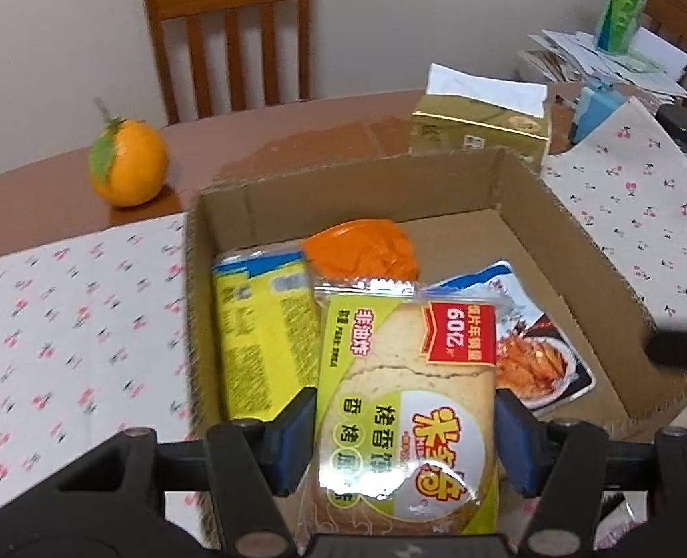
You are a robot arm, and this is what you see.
The point at (634, 68) lies at roughly 99.9 cm from the camera.
Relative to the camera, the point at (336, 331) sits at a depth of 15.1 cm.
Of the point at (116, 197) and the point at (386, 456), the lower depth value goes to the point at (386, 456).
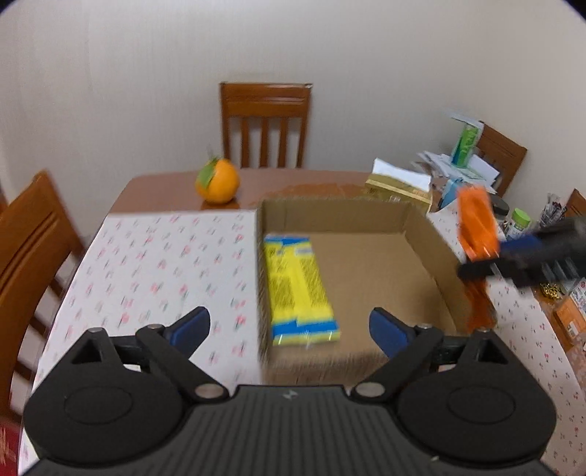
The point at (108, 201) lies at roughly 125.7 cm from the camera.
Relative to the camera, the point at (114, 158) sits at a depth of 111.2 cm.
Of the point at (252, 206) and the point at (191, 156), the lower depth value goes to the point at (252, 206).
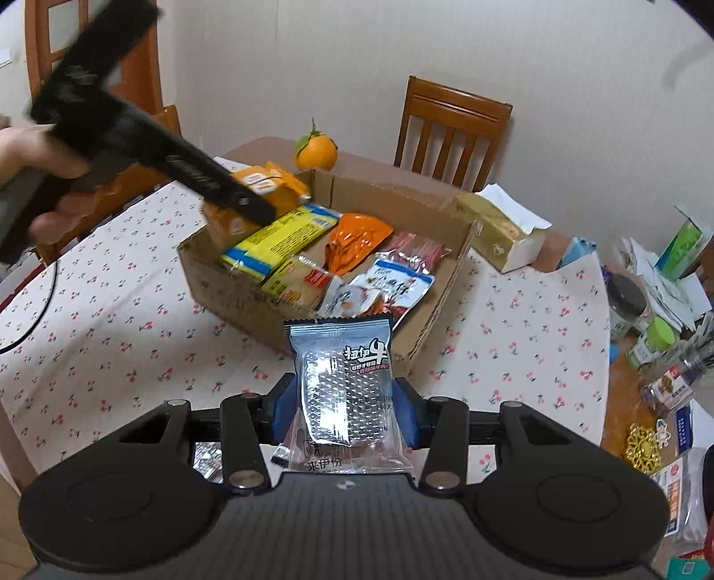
The point at (307, 249) lies at roughly 41.6 cm from the camera.
Relative to the camera, the point at (378, 329) sits at a depth of 14.7 cm.
Of the point at (284, 71) and the point at (529, 323), the lower depth value goes to the point at (529, 323).
